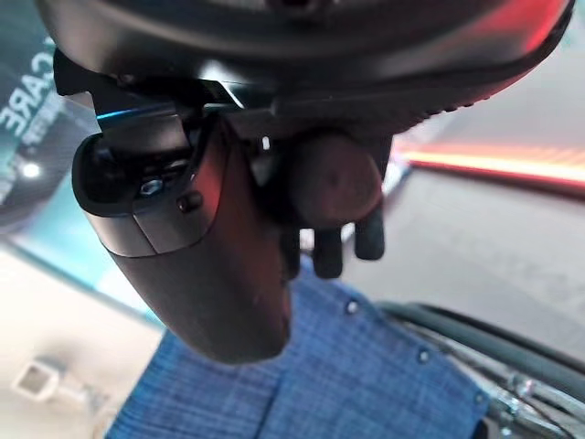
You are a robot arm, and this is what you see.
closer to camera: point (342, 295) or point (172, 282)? point (172, 282)
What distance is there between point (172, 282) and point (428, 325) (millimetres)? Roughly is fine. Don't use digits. three hundred twelve millimetres
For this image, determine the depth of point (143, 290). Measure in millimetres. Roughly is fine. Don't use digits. sixty-seven millimetres
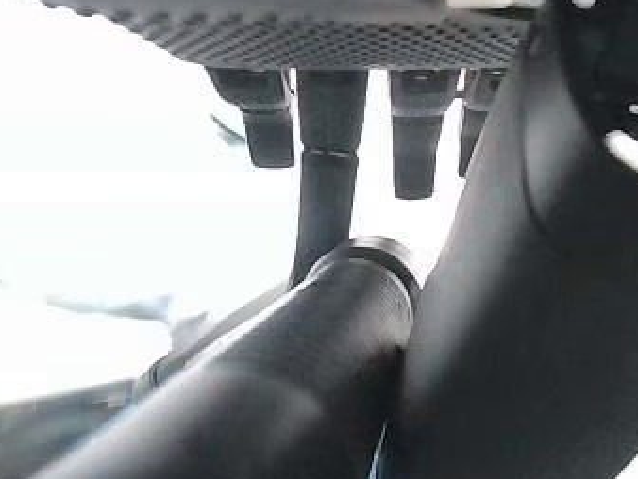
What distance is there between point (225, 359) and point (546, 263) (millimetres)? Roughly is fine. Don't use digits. forty-seven millimetres
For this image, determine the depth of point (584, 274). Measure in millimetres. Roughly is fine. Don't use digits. fifty-six millimetres
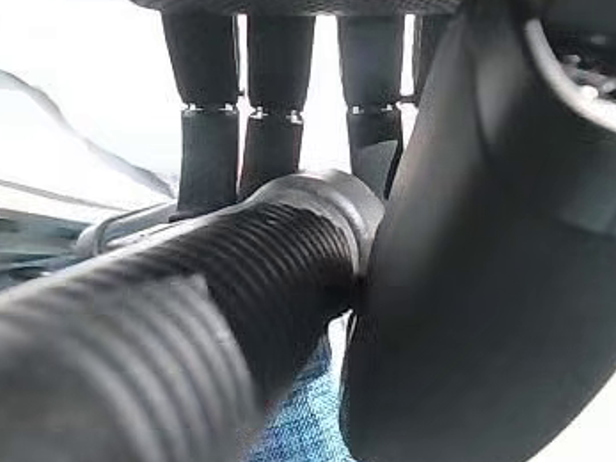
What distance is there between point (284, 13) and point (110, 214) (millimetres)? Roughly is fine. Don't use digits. four hundred forty-seven millimetres
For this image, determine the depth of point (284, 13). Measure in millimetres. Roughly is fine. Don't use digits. ninety-three millimetres
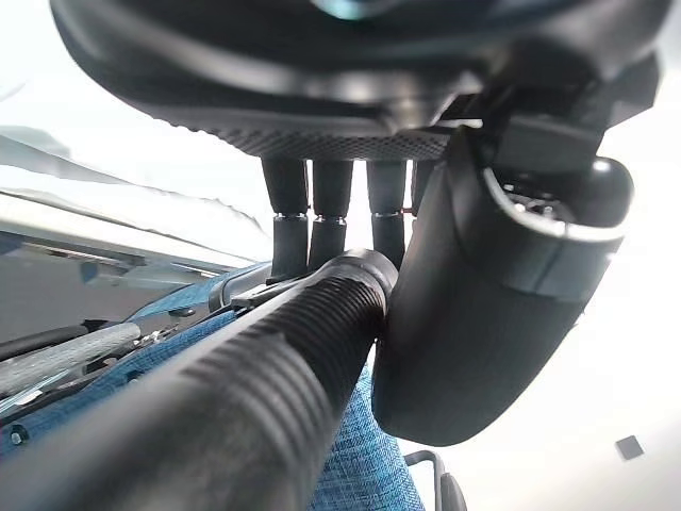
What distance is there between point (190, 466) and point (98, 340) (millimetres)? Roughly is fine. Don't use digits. two hundred seventy millimetres
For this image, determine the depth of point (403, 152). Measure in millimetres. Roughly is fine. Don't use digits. ninety-three millimetres
